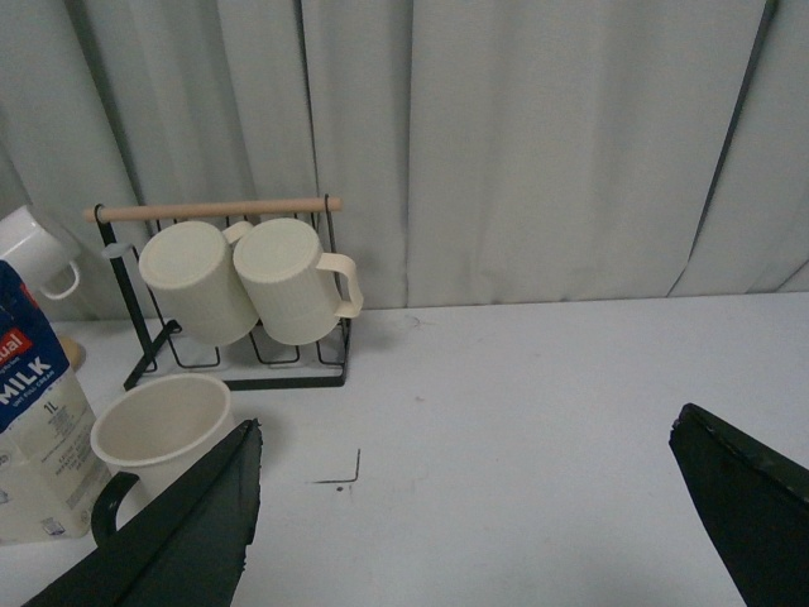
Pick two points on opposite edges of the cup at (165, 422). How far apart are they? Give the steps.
True size: about 9.3 cm
Opposite edges: (111, 470), (216, 379)
Size in pixels = sqrt((216 - 111)^2 + (470 - 379)^2) = 139 px
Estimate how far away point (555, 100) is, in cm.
49.7
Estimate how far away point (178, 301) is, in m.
0.429
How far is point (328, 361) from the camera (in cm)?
54.8
